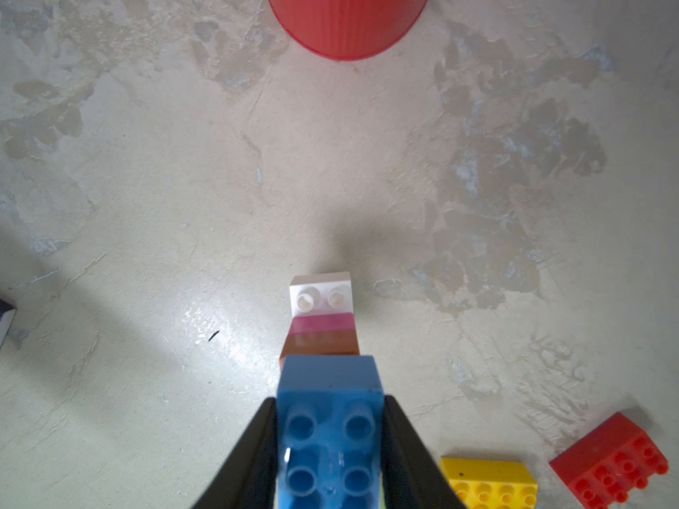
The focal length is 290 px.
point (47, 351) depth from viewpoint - 0.214 m
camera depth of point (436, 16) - 0.187 m
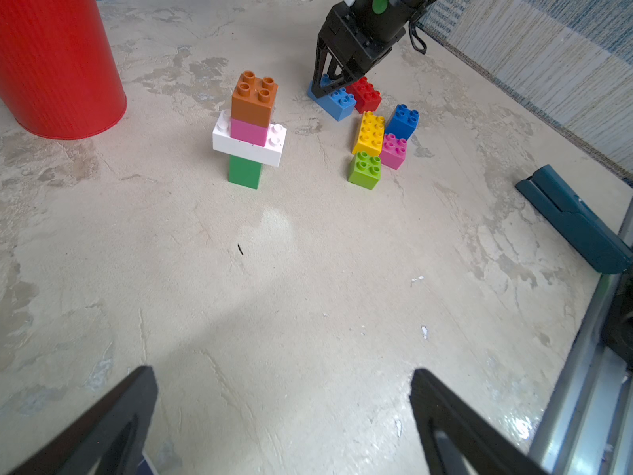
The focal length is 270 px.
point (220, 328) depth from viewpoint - 0.208 m
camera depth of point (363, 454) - 0.201 m
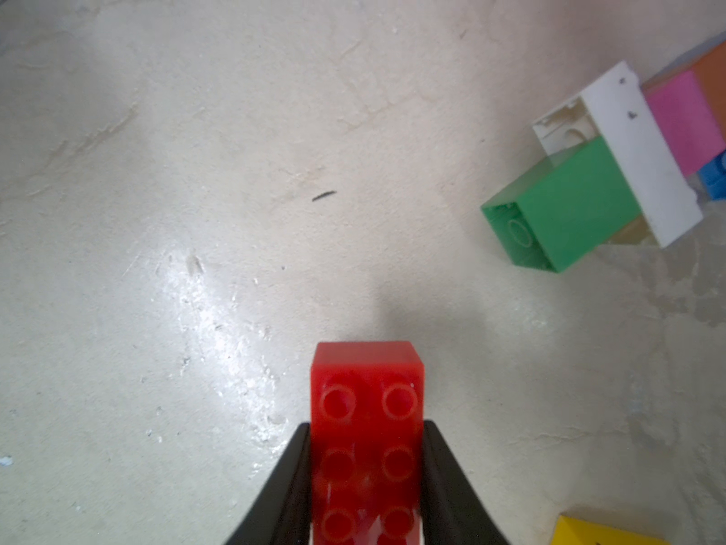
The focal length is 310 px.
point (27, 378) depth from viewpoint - 0.140 m
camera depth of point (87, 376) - 0.142 m
